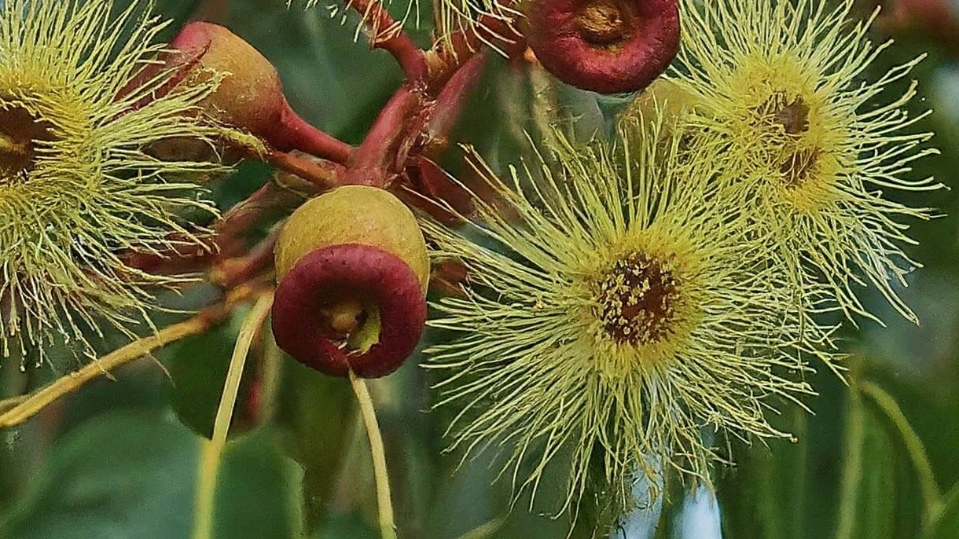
larger camera distance the flower bud seen at 352,284 or point 926,436: Point 926,436.
measured distance the flower bud seen at 352,284 to point 50,257: 26 millimetres.
point 790,211 camera distance: 163 millimetres.
sensor-to-yellow eucalyptus flower seen at 17,149 distance: 163 millimetres.
straight-line distance the yellow eucalyptus flower seen at 17,149 to point 790,211: 56 millimetres.
point 926,436 distance from point 503,135: 52 millimetres.
point 50,257 range from camera: 159 millimetres.
depth of point 503,135: 166 millimetres.
